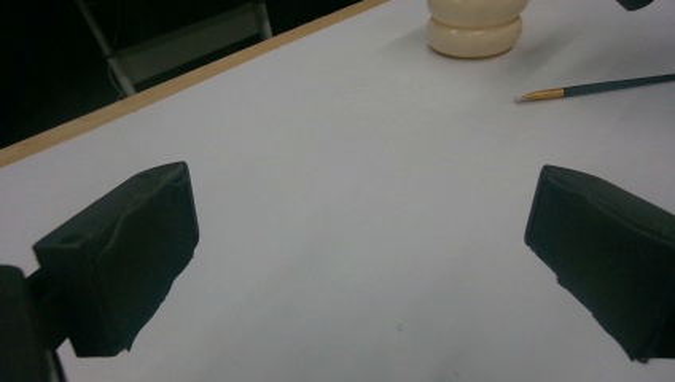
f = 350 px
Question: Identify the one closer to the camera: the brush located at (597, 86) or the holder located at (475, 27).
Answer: the brush

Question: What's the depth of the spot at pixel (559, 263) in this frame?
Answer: 75 mm

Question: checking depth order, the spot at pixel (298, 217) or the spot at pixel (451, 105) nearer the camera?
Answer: the spot at pixel (298, 217)

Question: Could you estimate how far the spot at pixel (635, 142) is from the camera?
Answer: 251 mm

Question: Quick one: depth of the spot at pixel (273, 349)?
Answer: 169 mm

